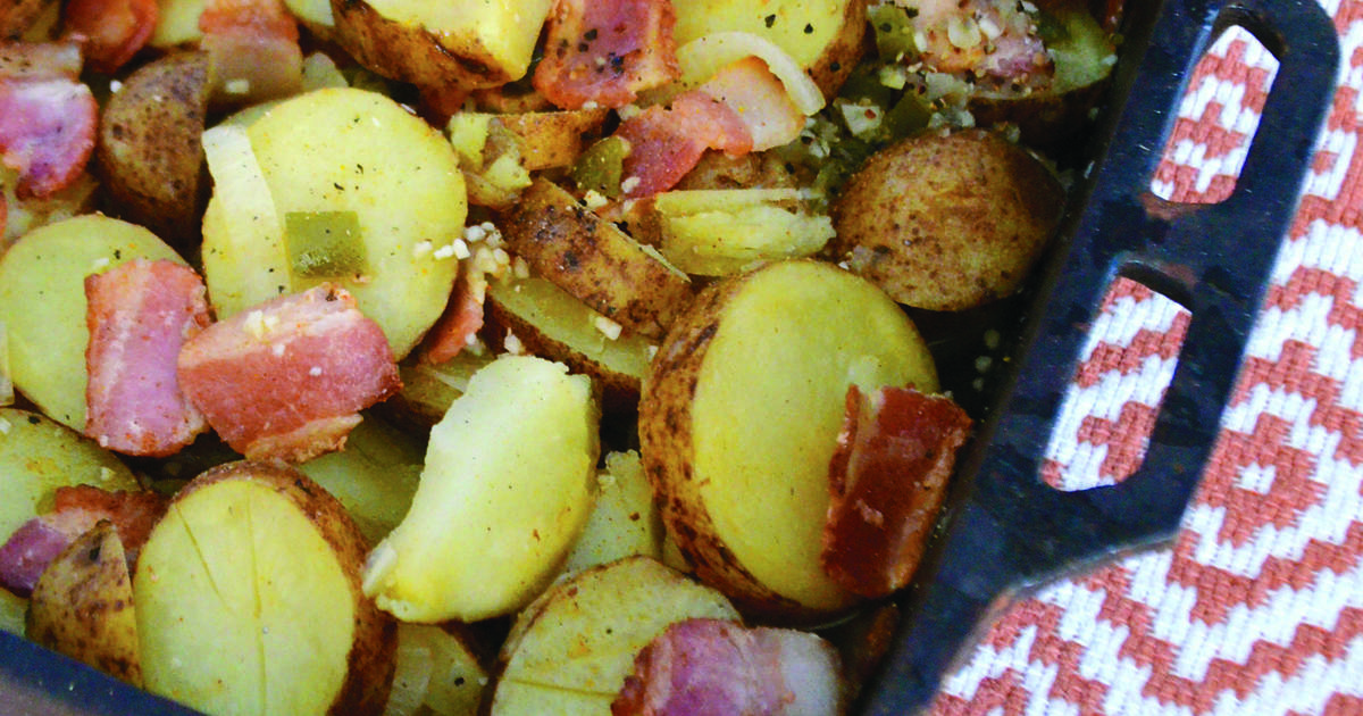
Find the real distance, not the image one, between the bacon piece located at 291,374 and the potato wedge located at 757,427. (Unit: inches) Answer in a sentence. Going straight from the bacon piece located at 291,374 to the potato wedge located at 757,427 covers 2.9in.
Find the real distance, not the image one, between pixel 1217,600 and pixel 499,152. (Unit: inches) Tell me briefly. Going straight from pixel 1217,600 to pixel 499,152 covers 6.5in.
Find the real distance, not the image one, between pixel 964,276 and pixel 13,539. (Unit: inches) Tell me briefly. Going straight from pixel 964,276 to pixel 13,539 covers 6.3in.
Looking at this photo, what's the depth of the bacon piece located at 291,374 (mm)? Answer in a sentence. The bacon piece located at 291,374 lies at roughly 274mm from the camera.
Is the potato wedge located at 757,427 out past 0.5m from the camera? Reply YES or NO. NO.
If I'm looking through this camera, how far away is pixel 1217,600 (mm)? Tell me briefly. The distance between the lens and pixel 1217,600 is 336mm.
